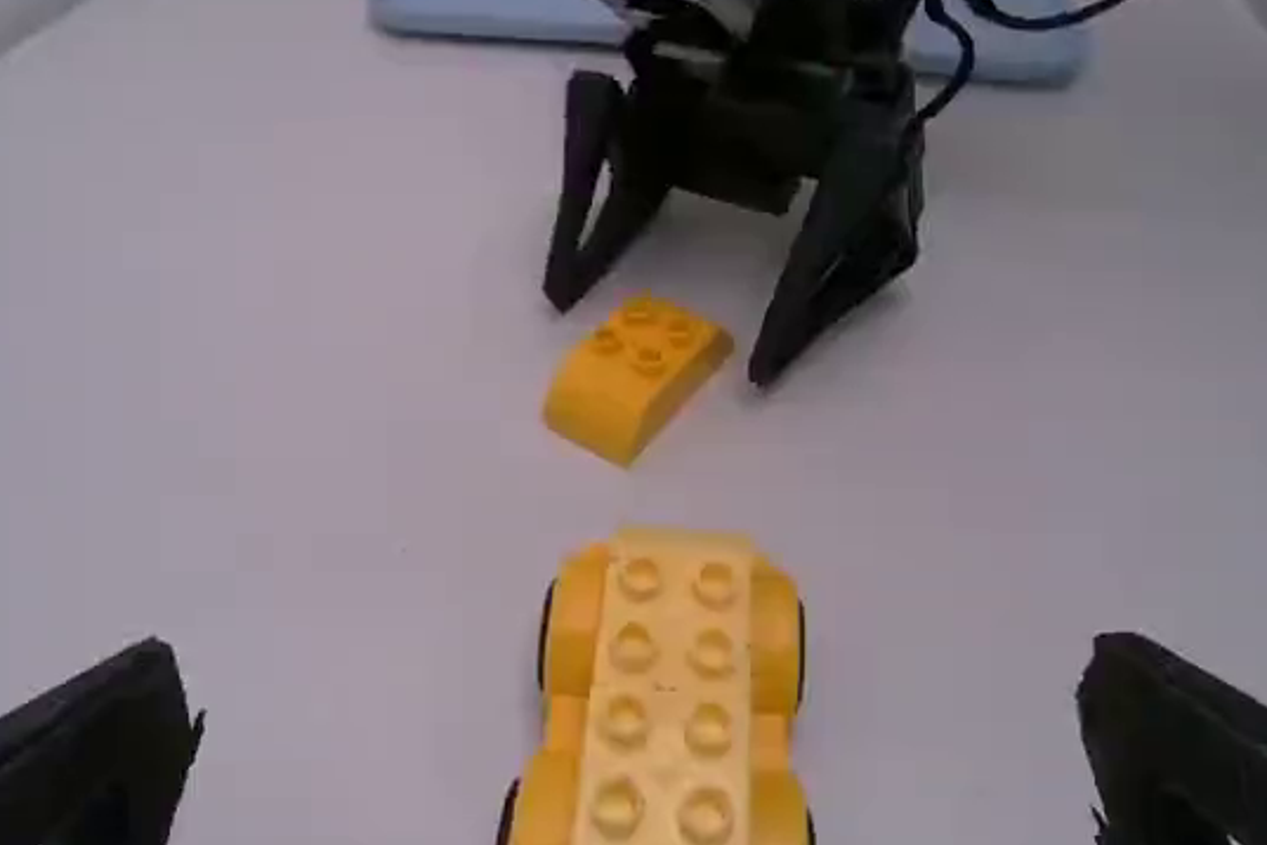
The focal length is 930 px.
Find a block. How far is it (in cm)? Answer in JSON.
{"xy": [647, 362], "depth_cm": 27.5}
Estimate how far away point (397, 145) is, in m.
0.411
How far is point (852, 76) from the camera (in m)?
0.281
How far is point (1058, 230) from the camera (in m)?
0.369
